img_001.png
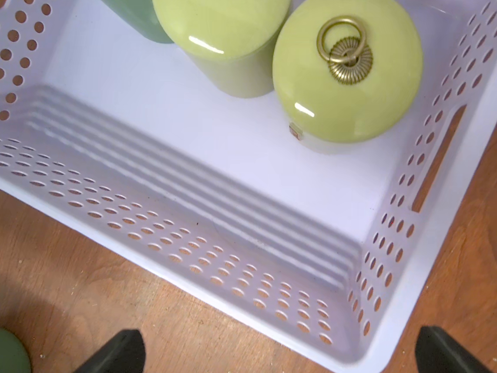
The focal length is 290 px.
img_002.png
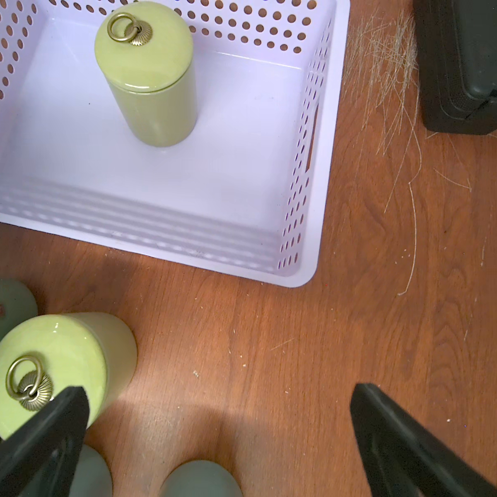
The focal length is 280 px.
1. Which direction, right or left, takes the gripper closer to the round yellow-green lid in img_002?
Left
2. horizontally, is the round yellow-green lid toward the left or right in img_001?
Right
